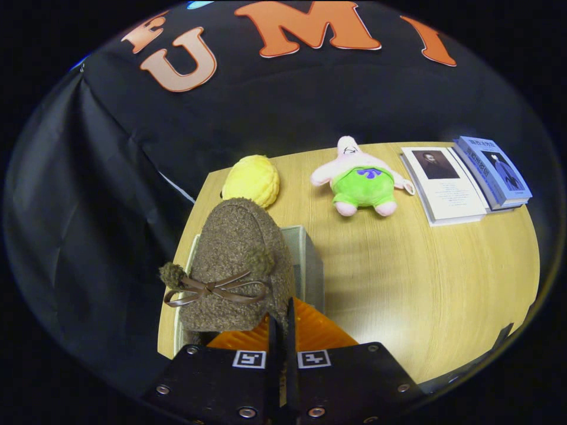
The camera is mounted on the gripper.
Question: Depth of the leather bow at (210, 288) from the viewer? No need to be exact.
Answer: 11 centimeters

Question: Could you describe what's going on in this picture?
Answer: A gripper with orange fingers is at a brown fuzzy shoe with a bow, which is over a pale grey box on a wooden table. Behind it are a yellow plush item, a pink plush toy in green shorts and a couple of books. A black cloth backdrop carries large orange letters.

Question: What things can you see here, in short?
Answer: Shoe, grey box, yellow plush item, pink plush toy, books, letters, gripper

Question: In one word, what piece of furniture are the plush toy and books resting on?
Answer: Table

